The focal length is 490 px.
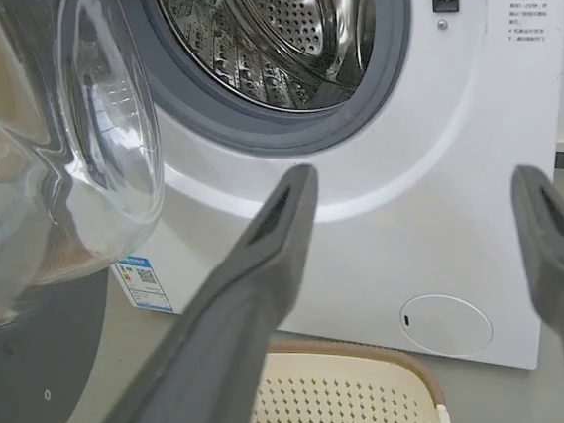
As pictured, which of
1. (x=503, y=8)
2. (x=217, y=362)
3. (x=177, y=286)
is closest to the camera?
(x=217, y=362)

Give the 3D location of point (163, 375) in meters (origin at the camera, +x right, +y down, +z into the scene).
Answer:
(-0.014, 0.021, 0.070)

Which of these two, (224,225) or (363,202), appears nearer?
(363,202)

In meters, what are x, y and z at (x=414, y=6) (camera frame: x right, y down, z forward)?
(0.110, -0.175, 0.387)

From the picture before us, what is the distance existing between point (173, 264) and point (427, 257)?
1.185 ft

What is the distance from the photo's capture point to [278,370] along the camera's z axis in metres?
0.563

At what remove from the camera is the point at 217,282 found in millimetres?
85

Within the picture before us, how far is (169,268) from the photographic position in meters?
0.738

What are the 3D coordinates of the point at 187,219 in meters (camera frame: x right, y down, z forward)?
(-0.112, 0.007, 0.654)

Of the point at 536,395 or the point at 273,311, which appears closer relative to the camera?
the point at 273,311

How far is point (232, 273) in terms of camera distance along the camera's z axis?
3.40 inches

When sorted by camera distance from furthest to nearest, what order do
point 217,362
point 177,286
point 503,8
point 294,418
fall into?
1. point 177,286
2. point 294,418
3. point 503,8
4. point 217,362

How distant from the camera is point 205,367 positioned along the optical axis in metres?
0.071

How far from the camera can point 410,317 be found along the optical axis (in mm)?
597

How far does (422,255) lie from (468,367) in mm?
208

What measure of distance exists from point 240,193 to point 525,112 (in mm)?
349

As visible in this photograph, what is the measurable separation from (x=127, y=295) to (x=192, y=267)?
0.559ft

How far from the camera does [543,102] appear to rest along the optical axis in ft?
1.194

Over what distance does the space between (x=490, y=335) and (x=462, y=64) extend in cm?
33.5

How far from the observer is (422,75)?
421mm

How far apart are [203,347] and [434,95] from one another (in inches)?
15.87

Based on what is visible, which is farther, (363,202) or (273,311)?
(363,202)

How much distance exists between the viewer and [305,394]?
0.573m
